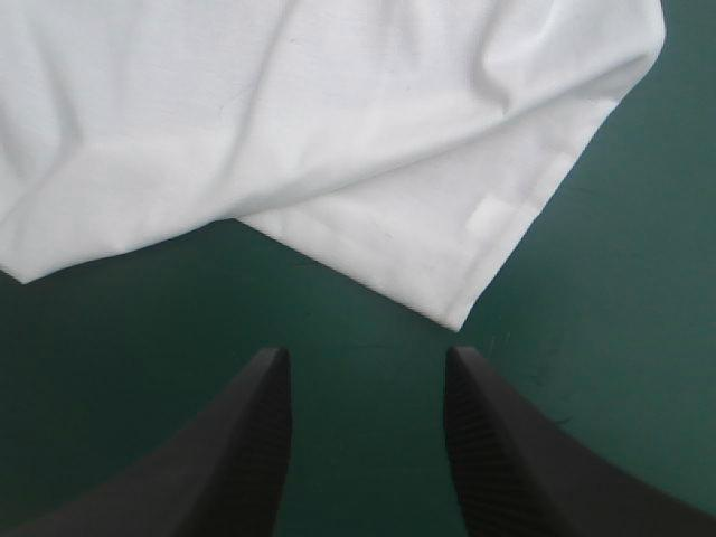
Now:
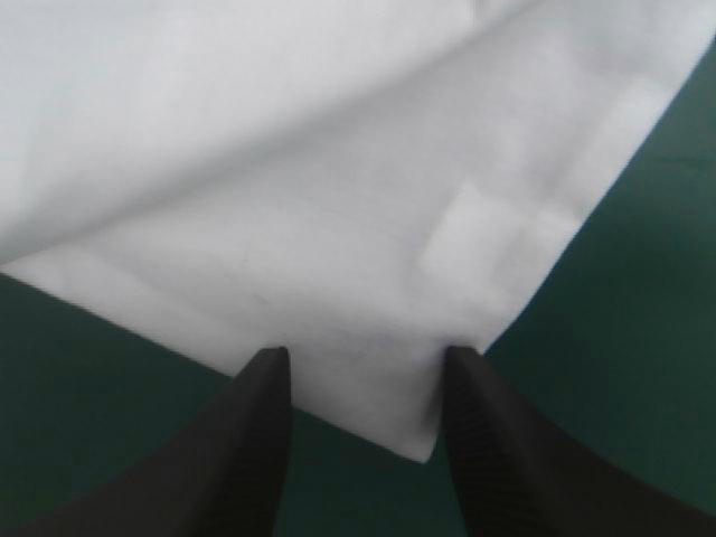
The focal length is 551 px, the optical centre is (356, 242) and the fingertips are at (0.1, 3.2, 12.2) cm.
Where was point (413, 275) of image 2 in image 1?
[462, 231]
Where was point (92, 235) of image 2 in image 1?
[306, 202]
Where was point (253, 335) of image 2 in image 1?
[381, 253]
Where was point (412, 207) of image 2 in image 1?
[464, 200]
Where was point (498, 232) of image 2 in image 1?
[502, 214]
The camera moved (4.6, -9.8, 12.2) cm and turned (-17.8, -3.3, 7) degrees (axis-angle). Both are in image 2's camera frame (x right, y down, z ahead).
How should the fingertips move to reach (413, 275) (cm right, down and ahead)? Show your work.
Match in image 1: (462, 231)
Lens distortion: small
Without the rotation = (462, 231) rotated by (17.8, 3.3, -7) degrees = (490, 36)
Shift in y = 36 − 275 = -239 px
Pixels from centre = 36 − 242 = -206 px
Depth = (focal length × move down − pixels from centre × move ahead) / shift = (551 × (-9.8) − (-206) × 12.2) / (-239) = (-5399.8 − (-2513.2)) / (-239) = -2886.6 / (-239) = 12.1 cm
Right of the camera = (x − centre x) × depth / focal length = (413 − 356) × 12.1 / 551 = 1.3 cm
Down from the camera = (y − centre y) × depth / focal length = (275 − 242) × 12.1 / 551 = 0.7 cm
Offset = (right, down, depth) − fingertips = (1.3, 0.7, 12.1) − (0.1, 3.2, 12.2) = (1.2, -2.5, -0.1) cm
If I closed now, would that point be between the fingertips? no
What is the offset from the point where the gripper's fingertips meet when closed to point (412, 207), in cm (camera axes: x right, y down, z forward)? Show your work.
Match in image 1: (464, 200)
Lens distortion: small
Without the rotation = (464, 200) rotated by (17.8, 3.3, -7) degrees = (490, -1)
Shift in y = -1 − 207 = -208 px
Pixels from centre = -1 − 242 = -243 px
Depth = (focal length × move down − pixels from centre × move ahead) / shift = (551 × (-9.8) − (-243) × 12.2) / (-208) = (-5399.8 − (-2964.6)) / (-208) = -2435.2 / (-208) = 11.7 cm
Right of the camera = (x − centre x) × depth / focal length = (412 − 356) × 11.7 / 551 = 1.2 cm
Down from the camera = (y − centre y) × depth / focal length = (207 − 242) × 11.7 / 551 = -0.7 cm
Offset = (right, down, depth) − fingertips = (1.2, -0.7, 11.7) − (0.1, 3.2, 12.2) = (1.1, -3.9, -0.5) cm
If I closed now, would that point be between the fingertips? no
